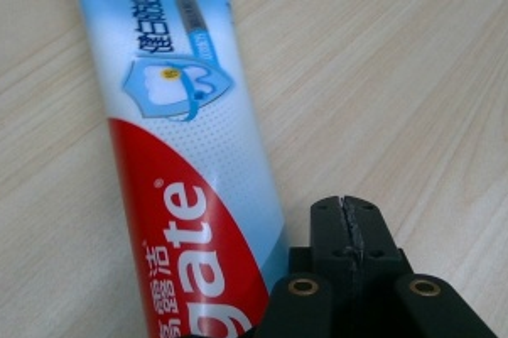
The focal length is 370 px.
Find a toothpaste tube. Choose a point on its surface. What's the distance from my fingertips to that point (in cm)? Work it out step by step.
Where the fingertips would meet: at (340, 227), depth ≈ 11.4 cm
Toothpaste tube: at (203, 210), depth ≈ 9.9 cm
Ahead = object depth - fingertip depth = 9.9 - 11.4 = -1.5 cm
Right of the fingertips ≈ -3.8 cm
Down from the fingertips ≈ -0.5 cm
Total distance = sqrt(ahead^2 + right^2 + down^2) = sqrt((-1.5)^2 + (-3.8)^2 + (-0.5)^2) = 4.1 cm
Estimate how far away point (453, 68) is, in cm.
16.8
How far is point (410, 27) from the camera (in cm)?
17.2
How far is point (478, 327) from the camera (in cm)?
5.9
